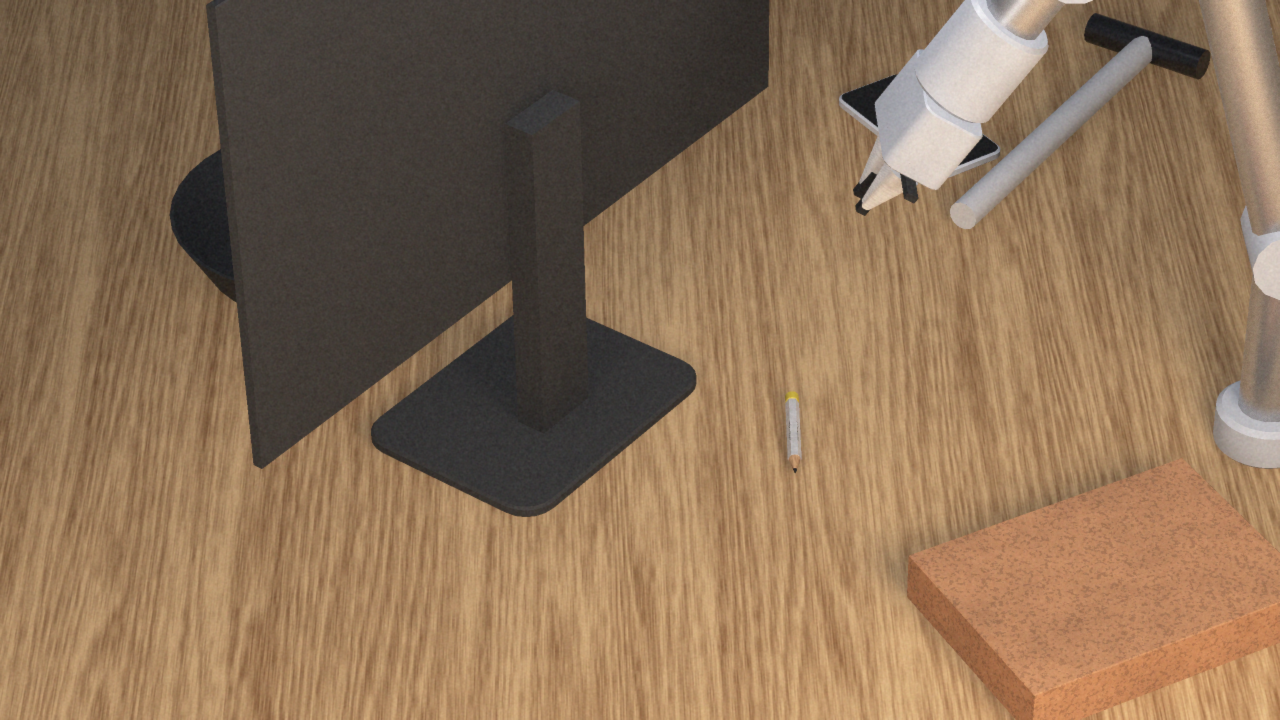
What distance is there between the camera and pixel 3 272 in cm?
285.9

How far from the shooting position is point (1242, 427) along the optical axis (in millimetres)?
2620

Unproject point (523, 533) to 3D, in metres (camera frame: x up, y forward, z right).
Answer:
(-0.127, 2.587, -0.085)

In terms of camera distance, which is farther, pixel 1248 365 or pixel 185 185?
pixel 185 185

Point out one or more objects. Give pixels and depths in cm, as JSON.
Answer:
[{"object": "monitor", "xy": [454, 204], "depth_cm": 250.2}, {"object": "pencil", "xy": [793, 429], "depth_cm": 266.5}]

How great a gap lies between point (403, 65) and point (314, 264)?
0.148m

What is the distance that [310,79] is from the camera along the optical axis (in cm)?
231.1

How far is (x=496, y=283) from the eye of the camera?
2584 mm

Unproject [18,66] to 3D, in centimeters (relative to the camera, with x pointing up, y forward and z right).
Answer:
(25.9, 310.7, -54.8)

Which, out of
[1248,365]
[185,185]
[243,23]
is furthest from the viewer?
[185,185]

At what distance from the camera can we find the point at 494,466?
2634 mm

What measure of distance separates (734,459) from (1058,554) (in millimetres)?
281

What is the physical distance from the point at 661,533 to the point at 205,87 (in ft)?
2.387

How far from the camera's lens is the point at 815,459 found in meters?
2.651

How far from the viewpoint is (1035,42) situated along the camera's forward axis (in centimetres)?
242.6

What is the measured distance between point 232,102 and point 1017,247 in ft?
2.752

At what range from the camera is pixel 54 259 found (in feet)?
9.423

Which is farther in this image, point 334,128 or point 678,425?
point 678,425
